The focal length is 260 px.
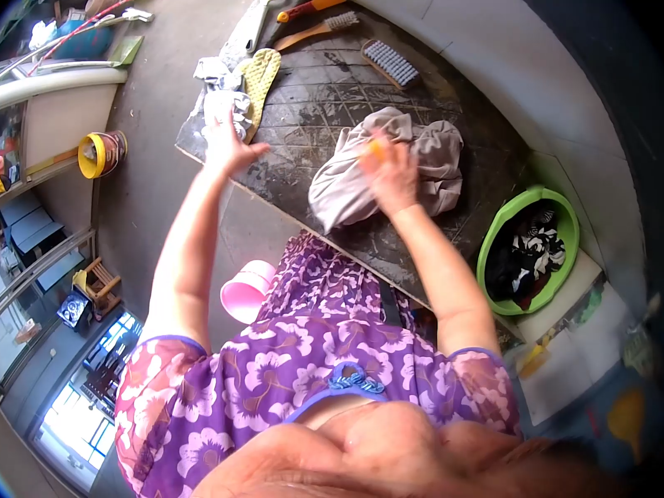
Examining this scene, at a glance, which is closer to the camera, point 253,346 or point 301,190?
point 253,346

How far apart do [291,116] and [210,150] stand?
0.616 feet

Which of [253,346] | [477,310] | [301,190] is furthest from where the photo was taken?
[301,190]

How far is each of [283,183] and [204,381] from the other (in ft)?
1.394

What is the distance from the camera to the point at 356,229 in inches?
21.95

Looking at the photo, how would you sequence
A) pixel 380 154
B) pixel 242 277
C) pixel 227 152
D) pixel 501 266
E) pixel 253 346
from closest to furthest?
pixel 253 346
pixel 227 152
pixel 380 154
pixel 501 266
pixel 242 277

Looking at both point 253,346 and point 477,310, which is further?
point 477,310

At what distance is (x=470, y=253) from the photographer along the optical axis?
0.565 metres

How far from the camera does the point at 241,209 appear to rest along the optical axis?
1394 millimetres

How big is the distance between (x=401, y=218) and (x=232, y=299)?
1.125 meters

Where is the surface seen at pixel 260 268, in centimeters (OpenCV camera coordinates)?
(-39.7, 10.8, 138.0)

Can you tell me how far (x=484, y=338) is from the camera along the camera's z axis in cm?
27.3

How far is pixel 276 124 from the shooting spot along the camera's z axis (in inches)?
18.85

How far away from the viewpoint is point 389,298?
52.2 centimetres

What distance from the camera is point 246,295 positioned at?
1.286 m

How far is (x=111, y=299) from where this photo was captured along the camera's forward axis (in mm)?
2080

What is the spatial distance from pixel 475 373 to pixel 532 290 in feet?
2.149

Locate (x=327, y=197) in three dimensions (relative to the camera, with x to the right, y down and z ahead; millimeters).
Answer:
(-9, -100, 490)

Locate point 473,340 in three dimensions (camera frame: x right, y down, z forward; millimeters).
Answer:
(181, 115, 274)

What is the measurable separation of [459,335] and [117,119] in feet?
7.198

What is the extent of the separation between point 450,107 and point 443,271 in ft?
1.191

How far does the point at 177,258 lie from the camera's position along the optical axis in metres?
0.311
